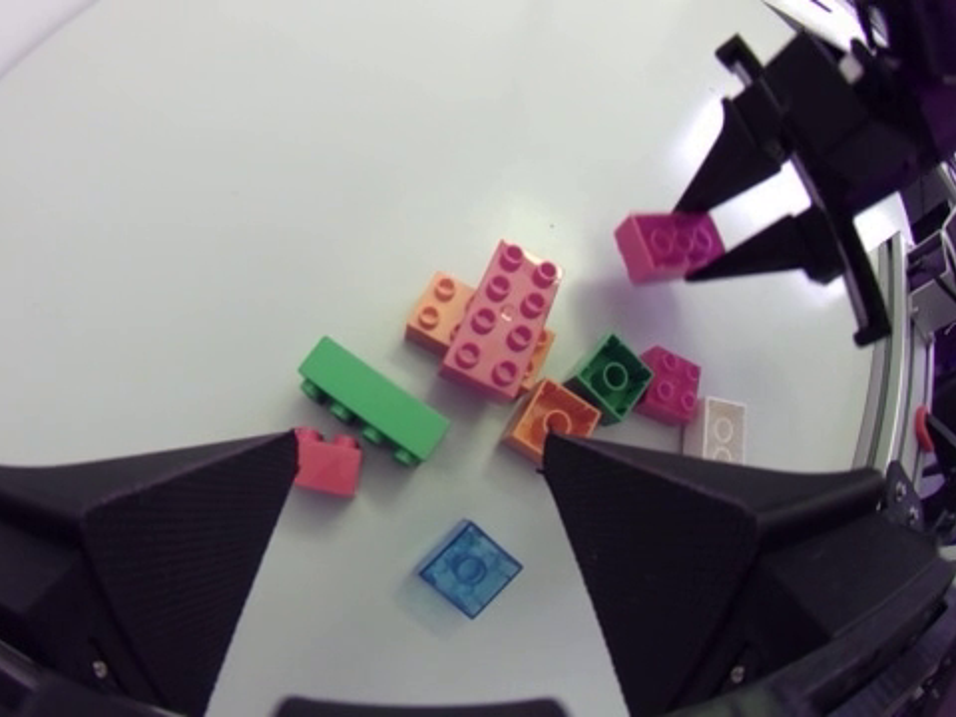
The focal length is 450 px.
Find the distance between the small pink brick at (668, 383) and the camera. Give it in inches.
8 in
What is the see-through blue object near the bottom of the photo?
It is a translucent blue toy building brick.
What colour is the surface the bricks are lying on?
The surface is white or pale grey.
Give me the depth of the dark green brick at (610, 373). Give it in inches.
8 in
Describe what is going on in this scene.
Toy building bricks in several colours are scattered on a pale, smooth surface. A black gripper at the upper right is holding one brick above the surface, while the dark fingers of another gripper reach in from the bottom of the view.
